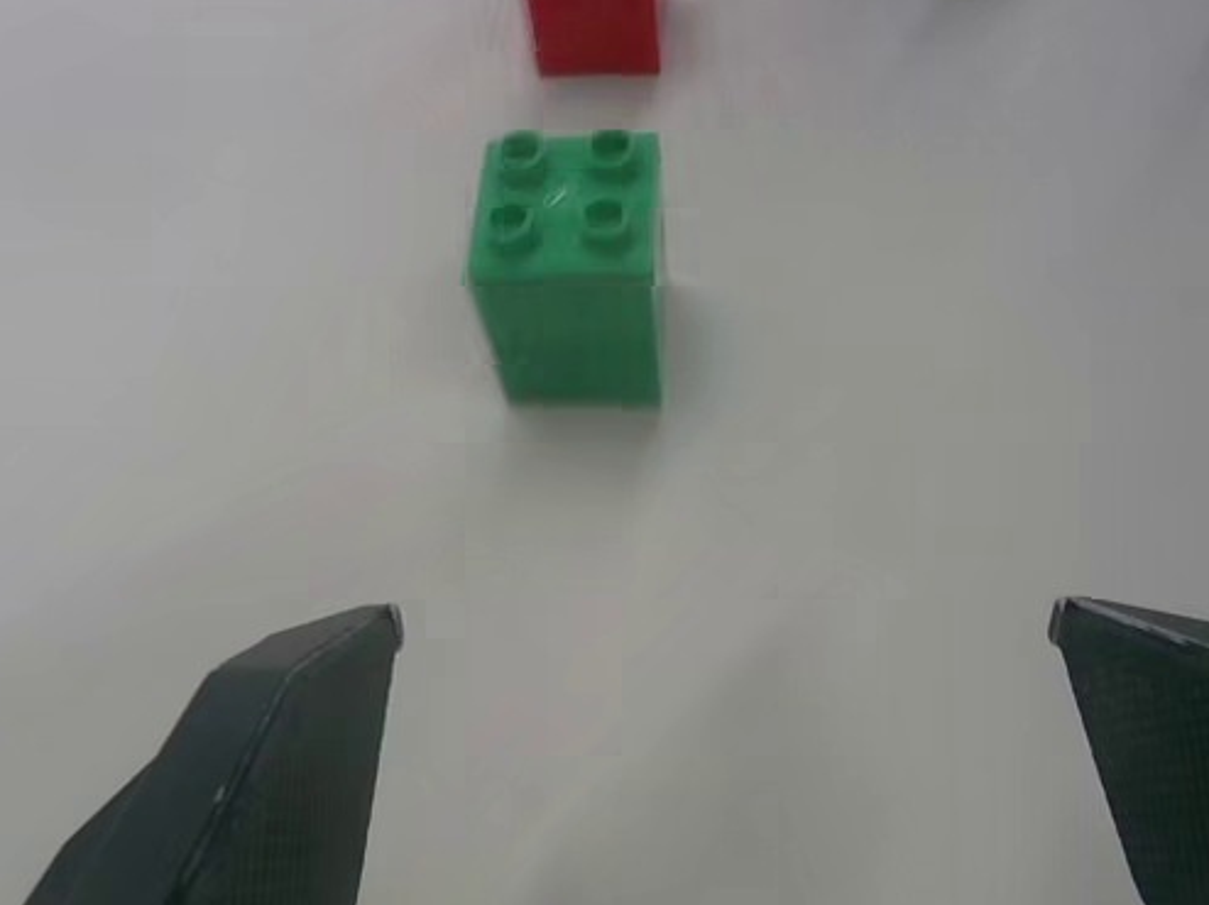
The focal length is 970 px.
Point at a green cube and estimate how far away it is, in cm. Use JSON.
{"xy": [564, 240], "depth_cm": 16.3}
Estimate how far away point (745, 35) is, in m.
0.234
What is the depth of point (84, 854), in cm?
6.0
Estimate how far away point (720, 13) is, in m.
0.239
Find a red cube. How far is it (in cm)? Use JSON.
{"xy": [598, 20], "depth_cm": 22.3}
